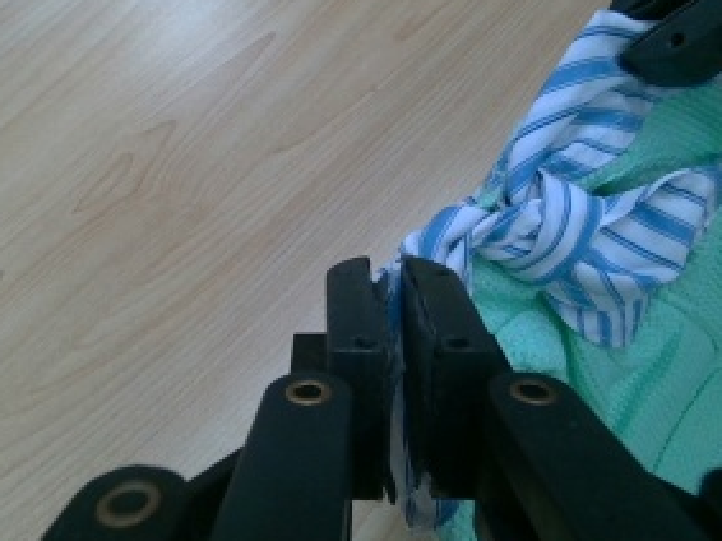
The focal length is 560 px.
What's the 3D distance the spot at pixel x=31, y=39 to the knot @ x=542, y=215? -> ~285 millimeters
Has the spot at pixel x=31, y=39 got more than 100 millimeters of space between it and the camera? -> yes
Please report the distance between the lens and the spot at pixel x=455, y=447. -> ~78 millimeters
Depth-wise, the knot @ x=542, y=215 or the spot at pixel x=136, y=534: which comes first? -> the spot at pixel x=136, y=534
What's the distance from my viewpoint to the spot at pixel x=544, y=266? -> ~114 millimeters
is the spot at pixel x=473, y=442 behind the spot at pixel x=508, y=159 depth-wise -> no
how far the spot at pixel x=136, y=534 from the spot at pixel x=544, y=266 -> ~90 millimeters
